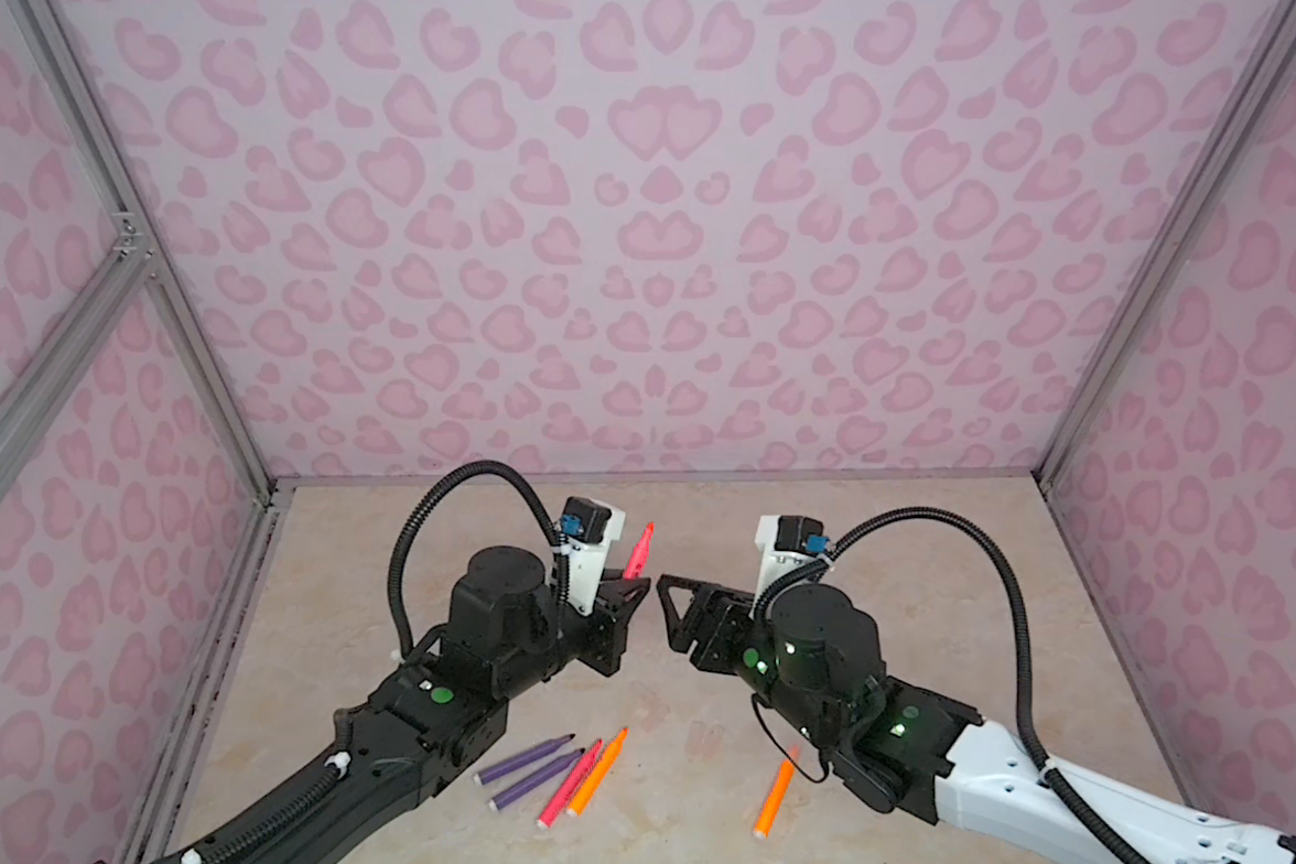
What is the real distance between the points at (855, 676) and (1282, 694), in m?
0.613
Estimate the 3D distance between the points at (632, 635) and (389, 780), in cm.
55.9
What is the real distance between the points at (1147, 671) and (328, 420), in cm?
116.0
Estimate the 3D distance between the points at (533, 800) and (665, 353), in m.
0.596
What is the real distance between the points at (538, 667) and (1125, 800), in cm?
40.1
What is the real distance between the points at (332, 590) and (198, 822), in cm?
33.1
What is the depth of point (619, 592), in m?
0.702
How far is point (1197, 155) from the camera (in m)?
0.904
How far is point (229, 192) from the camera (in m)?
0.929
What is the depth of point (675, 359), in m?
1.114
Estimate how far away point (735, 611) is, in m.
0.663
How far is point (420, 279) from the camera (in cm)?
102.0
